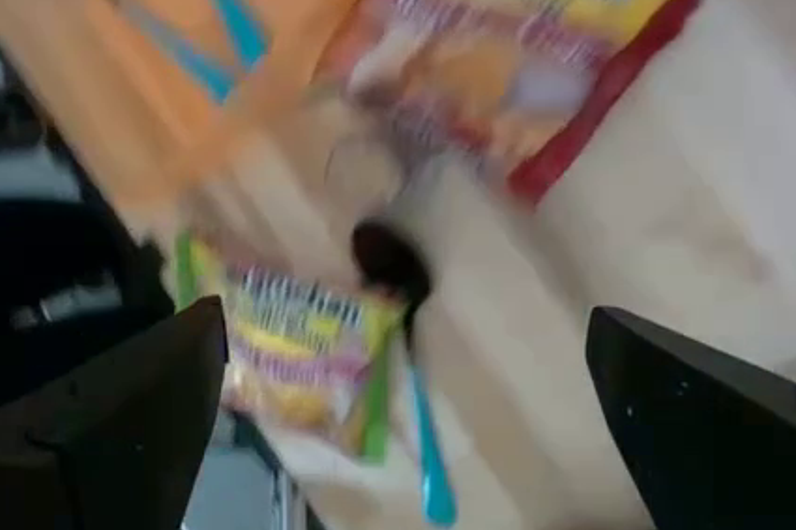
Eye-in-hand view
(1) Compared with the packet @ (515, 25), does the black spoon @ (399, 291) need the focus ring turned more toward minimum focus?
Solution: no
(2) If the robot collected items in top-down order as shown in the photo, which of the black spoon @ (399, 291) or the packet @ (515, 25) would be collected earlier?
Solution: the packet
